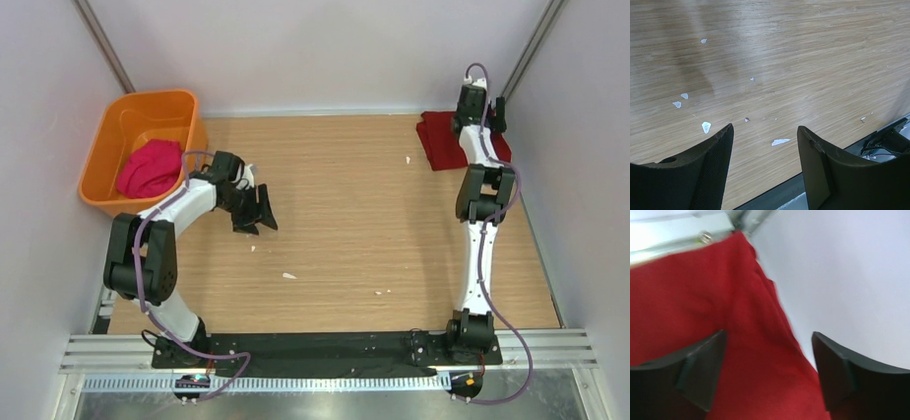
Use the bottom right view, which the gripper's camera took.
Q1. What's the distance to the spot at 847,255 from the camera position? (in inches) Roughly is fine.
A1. 6 inches.

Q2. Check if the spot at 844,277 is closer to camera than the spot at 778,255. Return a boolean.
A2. True

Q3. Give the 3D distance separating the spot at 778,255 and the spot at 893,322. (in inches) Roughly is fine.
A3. 5 inches.

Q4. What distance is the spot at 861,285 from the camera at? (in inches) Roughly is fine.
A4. 6 inches.

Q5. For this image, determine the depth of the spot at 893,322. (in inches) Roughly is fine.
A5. 6 inches.

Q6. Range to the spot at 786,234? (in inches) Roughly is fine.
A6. 7 inches.

